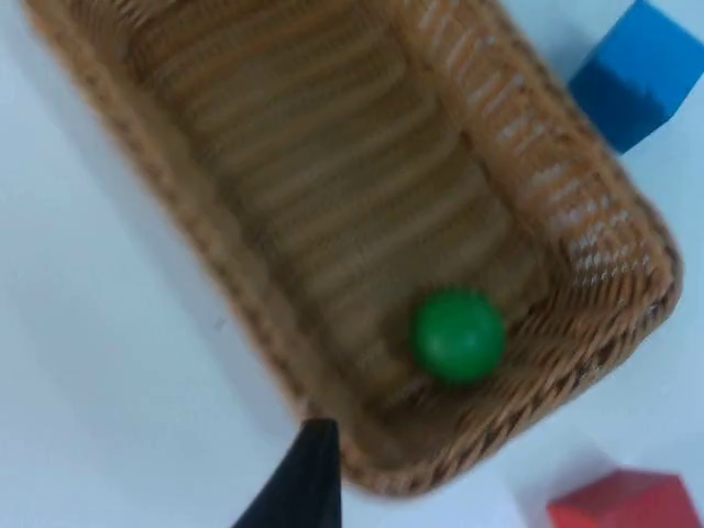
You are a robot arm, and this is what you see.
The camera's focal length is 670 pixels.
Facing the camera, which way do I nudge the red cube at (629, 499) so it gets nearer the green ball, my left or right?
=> Right.
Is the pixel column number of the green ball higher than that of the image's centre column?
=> Yes.
